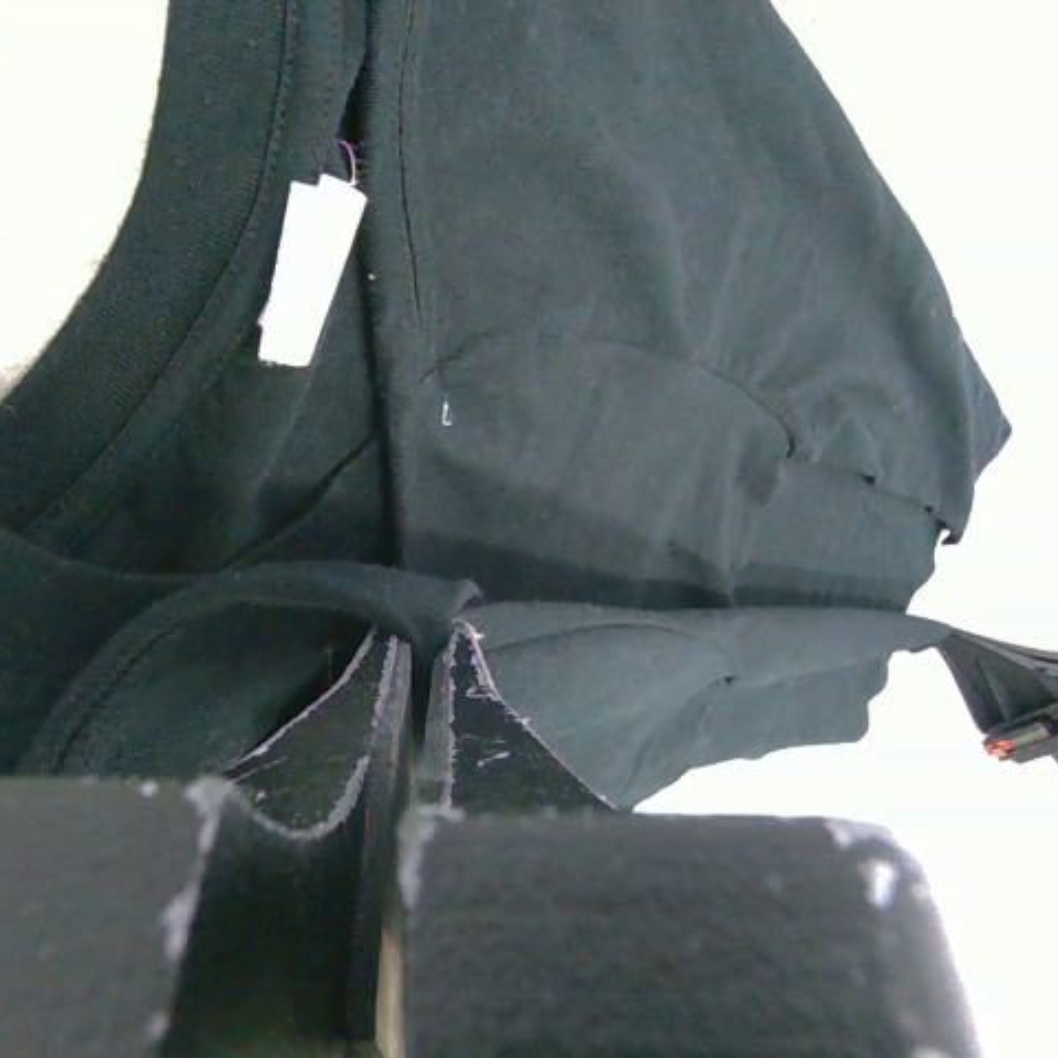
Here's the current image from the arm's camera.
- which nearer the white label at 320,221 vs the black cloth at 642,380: white label
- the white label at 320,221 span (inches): 1.4
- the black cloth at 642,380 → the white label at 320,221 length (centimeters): 13.6
